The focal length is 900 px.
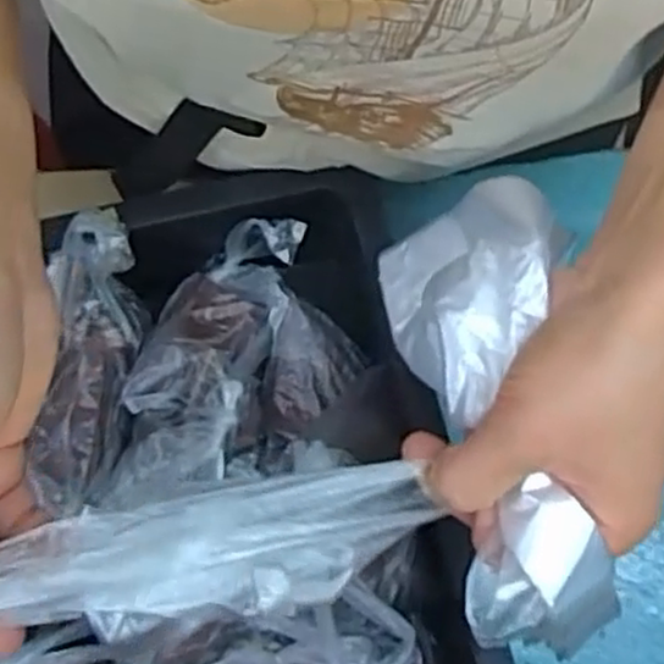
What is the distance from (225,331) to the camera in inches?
18.60

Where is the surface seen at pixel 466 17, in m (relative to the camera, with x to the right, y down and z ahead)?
(0.039, -0.090, 0.253)

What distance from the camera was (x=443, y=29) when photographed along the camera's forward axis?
10.30 inches

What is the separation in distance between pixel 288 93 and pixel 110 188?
17.6cm

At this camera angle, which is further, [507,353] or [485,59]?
[507,353]

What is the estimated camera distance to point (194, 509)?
292 millimetres

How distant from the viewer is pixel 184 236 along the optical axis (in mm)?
539

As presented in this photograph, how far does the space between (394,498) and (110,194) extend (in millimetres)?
246

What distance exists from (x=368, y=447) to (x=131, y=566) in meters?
0.15

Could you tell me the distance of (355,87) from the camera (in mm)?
321

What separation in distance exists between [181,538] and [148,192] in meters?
0.24

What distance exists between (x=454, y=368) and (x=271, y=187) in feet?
0.62

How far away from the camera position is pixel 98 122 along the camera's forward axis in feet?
1.56

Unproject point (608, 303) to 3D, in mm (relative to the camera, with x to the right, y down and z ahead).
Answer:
(88, -10, 284)

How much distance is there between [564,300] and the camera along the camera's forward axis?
0.988ft

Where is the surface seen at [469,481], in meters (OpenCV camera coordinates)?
(0.043, 0.047, 0.287)

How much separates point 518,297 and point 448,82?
3.06 inches

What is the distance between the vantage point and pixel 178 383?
18.25 inches

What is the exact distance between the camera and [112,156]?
476 mm
